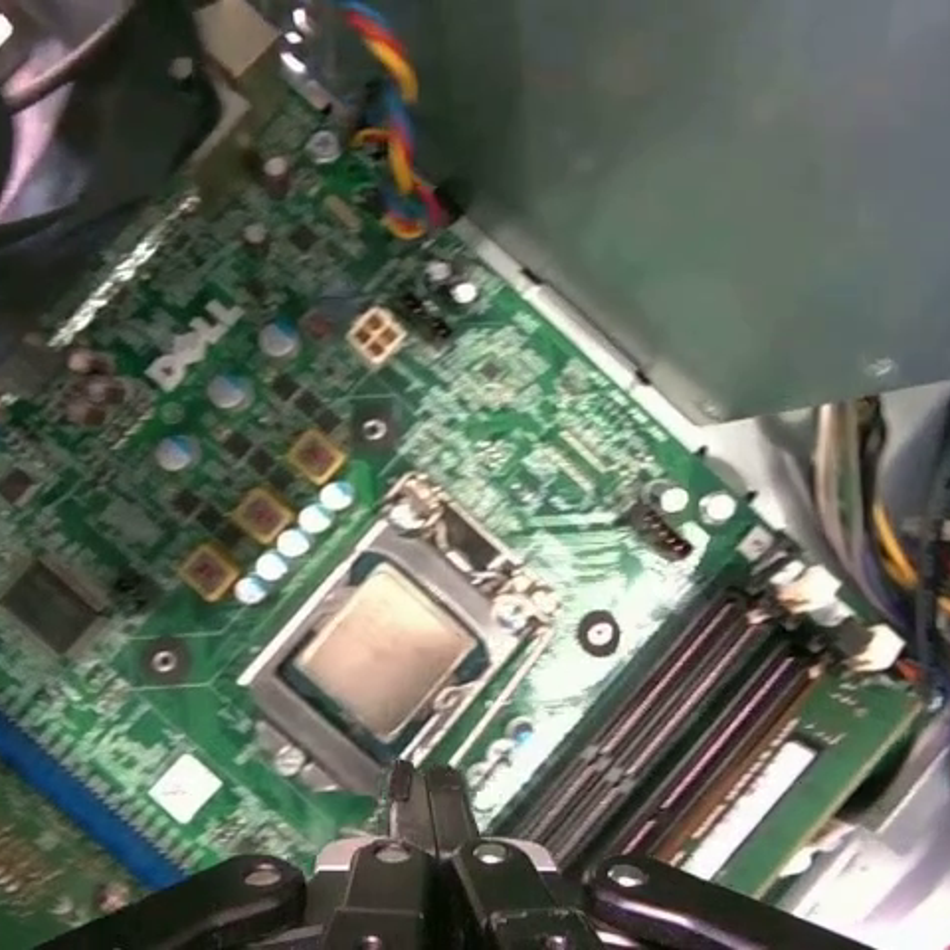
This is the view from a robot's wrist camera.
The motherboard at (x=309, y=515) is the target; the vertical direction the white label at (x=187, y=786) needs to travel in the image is up.
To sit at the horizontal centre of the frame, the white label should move right.
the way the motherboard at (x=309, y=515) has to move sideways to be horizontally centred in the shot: right.
